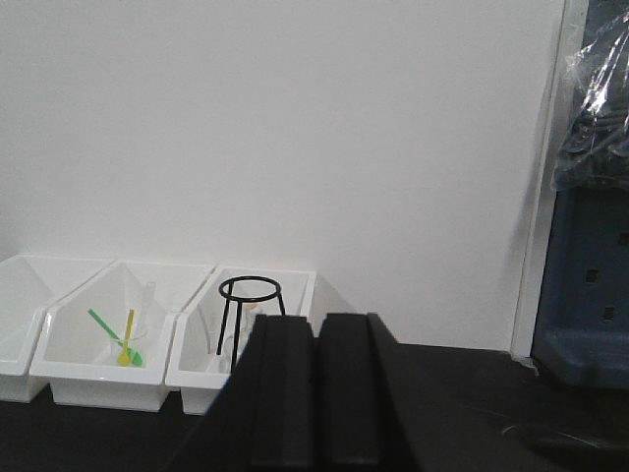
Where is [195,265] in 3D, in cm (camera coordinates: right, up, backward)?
(-18.4, -7.1, -76.4)

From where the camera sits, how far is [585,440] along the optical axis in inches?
22.49

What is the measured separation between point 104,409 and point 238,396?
0.592 meters

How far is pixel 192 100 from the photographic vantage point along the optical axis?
706 mm

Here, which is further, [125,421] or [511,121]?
[511,121]

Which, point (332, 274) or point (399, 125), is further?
point (332, 274)

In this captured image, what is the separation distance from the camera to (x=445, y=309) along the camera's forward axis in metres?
0.759

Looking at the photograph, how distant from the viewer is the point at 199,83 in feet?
2.294

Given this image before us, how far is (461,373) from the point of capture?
699 millimetres

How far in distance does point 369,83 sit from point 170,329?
0.423 meters

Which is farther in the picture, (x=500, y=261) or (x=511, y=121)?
(x=500, y=261)

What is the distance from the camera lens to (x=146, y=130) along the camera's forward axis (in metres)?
0.721

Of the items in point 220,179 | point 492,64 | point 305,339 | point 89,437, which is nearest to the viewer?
point 305,339

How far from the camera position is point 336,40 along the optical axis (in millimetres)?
673

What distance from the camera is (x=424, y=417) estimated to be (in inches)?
2.94

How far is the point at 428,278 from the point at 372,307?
0.097 metres

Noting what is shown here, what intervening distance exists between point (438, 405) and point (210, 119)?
67.9cm

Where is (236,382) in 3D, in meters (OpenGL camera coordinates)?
(-0.014, -0.030, -0.090)

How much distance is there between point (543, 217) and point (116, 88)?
64.7 cm

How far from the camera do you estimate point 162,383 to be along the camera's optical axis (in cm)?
55.5

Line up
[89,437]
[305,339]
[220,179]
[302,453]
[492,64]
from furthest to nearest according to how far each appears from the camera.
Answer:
[220,179] > [492,64] > [89,437] > [305,339] > [302,453]

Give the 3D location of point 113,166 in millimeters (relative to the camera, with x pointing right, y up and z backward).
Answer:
(-301, 83, -739)

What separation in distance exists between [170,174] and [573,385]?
2.138 feet
